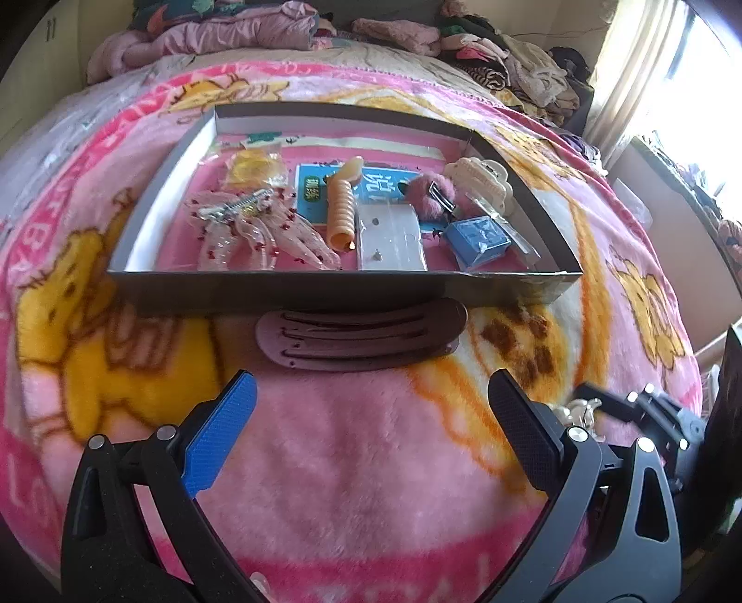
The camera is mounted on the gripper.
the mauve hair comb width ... 29 millimetres.
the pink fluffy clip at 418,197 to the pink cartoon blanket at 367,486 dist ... 183 millimetres.
